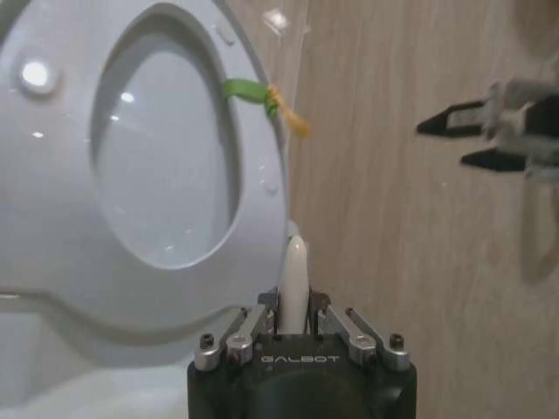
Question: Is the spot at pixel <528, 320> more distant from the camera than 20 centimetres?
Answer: yep

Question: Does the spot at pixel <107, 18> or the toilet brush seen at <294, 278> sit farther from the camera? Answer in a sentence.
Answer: My answer is the spot at pixel <107, 18>.

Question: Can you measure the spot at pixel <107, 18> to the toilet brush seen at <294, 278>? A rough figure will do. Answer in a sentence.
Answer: My estimate is 36 centimetres.

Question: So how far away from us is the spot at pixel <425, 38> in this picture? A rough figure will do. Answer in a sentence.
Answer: I'd estimate 68 centimetres.

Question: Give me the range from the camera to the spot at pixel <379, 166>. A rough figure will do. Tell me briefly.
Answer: Roughly 71 centimetres from the viewpoint.

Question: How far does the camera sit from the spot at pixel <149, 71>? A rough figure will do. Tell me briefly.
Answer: Maybe 43 centimetres.

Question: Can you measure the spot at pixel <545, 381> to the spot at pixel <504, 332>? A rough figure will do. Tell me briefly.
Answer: Roughly 7 centimetres in a straight line.

